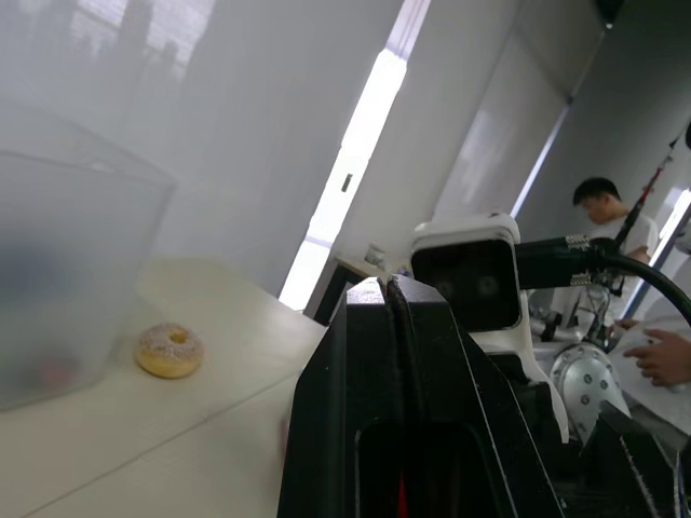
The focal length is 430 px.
What's the z-distance of point column 171, row 108 from the camera? Use a full sentence.
=> The distance from the camera to point column 171, row 108 is 85.0cm.
How far does the camera sit from point column 167, row 81? Use a full sentence.
=> Seen from the camera, point column 167, row 81 lies at a depth of 82.3cm.
Point column 517, row 357: how much farther than point column 432, row 303? Use a full sentence.
=> The distance from the camera to point column 517, row 357 exceeds that to point column 432, row 303 by 11.0cm.
When you look at this picture and think about how far things are from the camera, which would you say is nearer, point column 524, row 325 or point column 437, row 304? Use a full sentence.
=> In the depth comparison of point column 524, row 325 and point column 437, row 304, the closer one is point column 437, row 304.
what depth is point column 26, row 501 at
Use a full sentence.
=> From the viewpoint of this photo, point column 26, row 501 is 28.9cm away.
How far apart are point column 171, row 108 and point column 524, row 325 in real space, point to point? Use a full sentence.
=> The 3D distance between point column 171, row 108 and point column 524, row 325 comes to 86.1cm.
